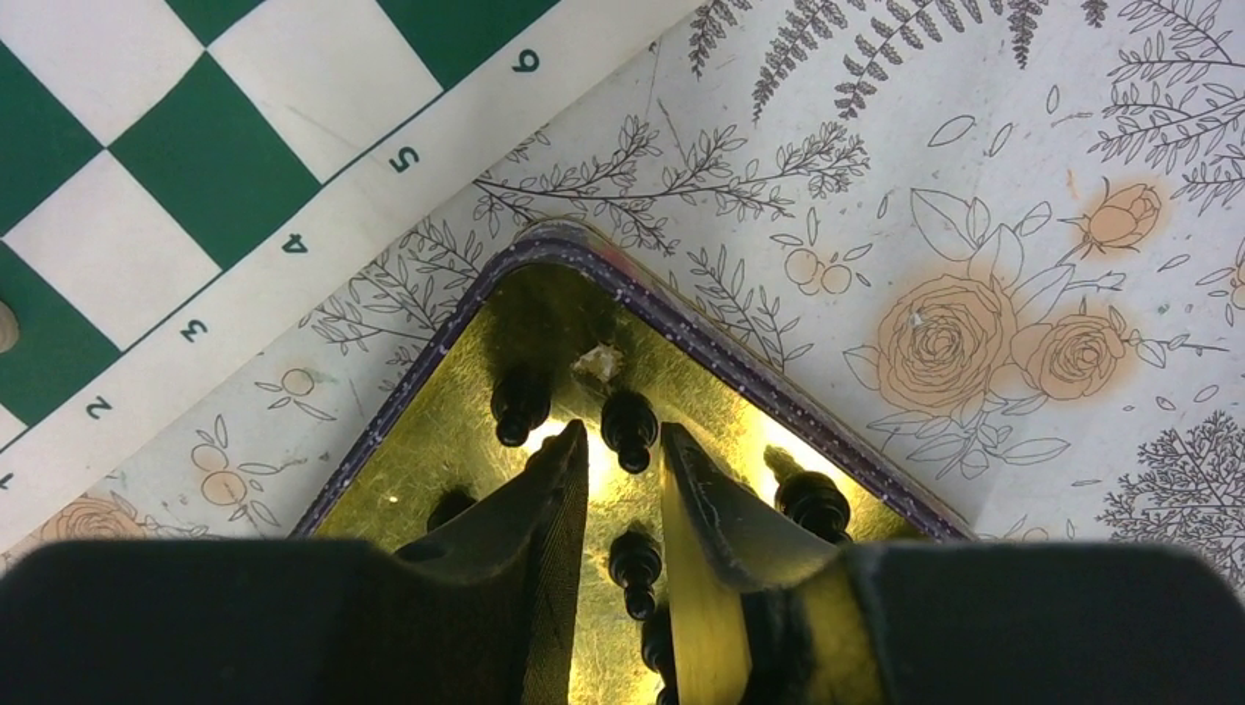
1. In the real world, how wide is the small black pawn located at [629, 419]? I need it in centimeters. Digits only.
1.5
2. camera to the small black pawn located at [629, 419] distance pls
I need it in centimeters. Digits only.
16.8
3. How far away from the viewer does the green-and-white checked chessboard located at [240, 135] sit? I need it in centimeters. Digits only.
15.0
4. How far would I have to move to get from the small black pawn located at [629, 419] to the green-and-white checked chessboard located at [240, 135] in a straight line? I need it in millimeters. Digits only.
117
